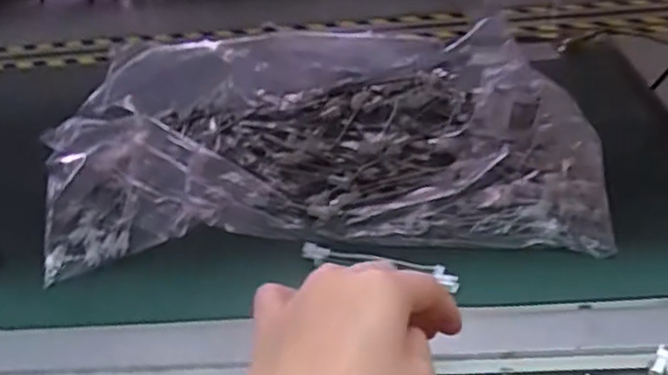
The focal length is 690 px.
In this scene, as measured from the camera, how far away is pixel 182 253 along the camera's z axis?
527 mm

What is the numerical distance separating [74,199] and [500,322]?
334mm

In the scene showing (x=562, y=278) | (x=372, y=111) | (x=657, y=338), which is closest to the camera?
(x=657, y=338)

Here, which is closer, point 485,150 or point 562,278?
point 562,278

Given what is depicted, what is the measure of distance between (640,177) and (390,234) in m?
0.194

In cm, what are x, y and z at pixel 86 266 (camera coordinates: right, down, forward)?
(-18.2, 5.8, 50.8)

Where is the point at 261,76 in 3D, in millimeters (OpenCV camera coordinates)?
(-72, -111, 692)

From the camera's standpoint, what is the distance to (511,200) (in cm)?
50.4

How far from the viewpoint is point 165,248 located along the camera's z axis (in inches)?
20.53

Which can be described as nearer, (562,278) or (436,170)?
(562,278)

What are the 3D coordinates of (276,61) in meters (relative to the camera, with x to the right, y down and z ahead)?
(-0.058, -0.128, 0.701)

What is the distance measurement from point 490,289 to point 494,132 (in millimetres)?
149

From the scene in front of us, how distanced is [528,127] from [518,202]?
0.263ft

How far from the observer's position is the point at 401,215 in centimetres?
51.2

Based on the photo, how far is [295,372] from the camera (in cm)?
26.8

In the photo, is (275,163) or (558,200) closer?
(558,200)

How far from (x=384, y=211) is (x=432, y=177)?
5.2cm

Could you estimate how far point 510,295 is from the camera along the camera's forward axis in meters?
0.446

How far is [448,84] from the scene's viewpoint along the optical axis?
67.2 cm

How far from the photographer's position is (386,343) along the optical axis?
28.1 cm

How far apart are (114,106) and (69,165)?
141mm

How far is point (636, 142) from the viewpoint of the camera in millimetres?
548

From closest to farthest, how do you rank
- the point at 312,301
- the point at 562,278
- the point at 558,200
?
the point at 312,301, the point at 562,278, the point at 558,200
